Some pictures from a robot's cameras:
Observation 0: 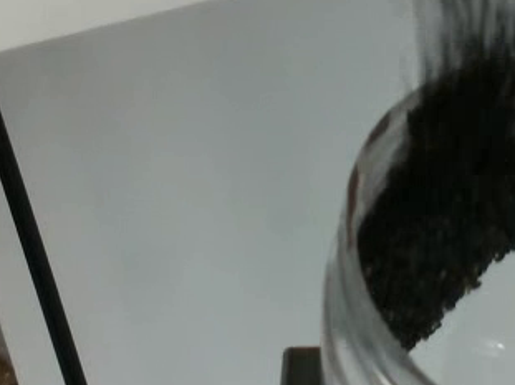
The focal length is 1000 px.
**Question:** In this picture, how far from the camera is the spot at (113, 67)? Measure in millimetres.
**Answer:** 1084

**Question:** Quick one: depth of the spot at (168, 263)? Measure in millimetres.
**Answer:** 1083

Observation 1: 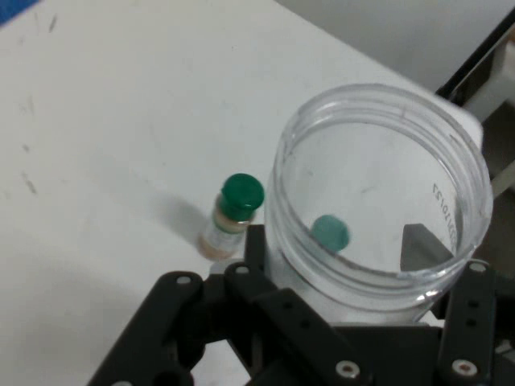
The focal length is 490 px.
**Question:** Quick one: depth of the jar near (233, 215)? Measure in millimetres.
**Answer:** 407

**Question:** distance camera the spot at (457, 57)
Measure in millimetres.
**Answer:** 1051

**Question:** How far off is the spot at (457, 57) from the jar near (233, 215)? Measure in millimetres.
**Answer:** 842

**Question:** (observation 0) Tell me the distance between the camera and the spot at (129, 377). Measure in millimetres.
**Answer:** 1089

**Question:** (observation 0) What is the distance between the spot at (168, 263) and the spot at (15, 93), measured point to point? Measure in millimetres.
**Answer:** 240

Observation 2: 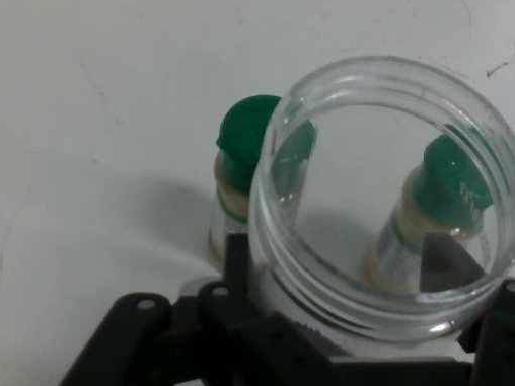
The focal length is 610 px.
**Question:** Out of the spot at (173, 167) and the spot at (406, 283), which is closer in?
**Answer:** spot at (406, 283)

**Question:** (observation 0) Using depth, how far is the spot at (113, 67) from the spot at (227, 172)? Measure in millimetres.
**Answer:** 163

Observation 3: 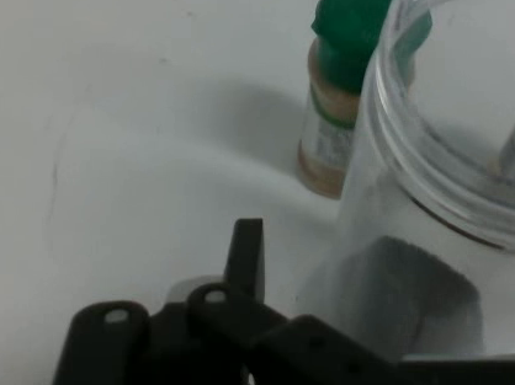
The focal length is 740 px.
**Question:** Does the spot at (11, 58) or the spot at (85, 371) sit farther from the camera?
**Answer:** spot at (11, 58)

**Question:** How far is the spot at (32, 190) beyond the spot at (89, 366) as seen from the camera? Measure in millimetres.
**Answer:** 200

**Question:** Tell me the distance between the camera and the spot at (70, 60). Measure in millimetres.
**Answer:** 349

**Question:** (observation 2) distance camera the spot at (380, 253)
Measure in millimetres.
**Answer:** 293

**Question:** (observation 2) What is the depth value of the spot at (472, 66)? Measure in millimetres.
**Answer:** 408

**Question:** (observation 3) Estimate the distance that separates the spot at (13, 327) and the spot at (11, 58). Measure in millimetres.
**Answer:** 127

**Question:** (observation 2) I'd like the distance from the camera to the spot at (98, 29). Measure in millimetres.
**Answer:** 390

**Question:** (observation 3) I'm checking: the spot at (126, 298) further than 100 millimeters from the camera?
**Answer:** Yes.

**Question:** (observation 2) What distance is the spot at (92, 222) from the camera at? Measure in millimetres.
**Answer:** 320

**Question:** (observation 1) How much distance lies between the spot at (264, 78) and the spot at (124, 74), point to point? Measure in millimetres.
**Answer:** 180

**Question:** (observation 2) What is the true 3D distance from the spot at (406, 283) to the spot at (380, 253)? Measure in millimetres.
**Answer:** 18

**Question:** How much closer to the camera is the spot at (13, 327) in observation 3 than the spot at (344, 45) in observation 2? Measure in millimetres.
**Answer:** 113

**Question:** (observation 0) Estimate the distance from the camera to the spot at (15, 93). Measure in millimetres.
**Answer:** 1094

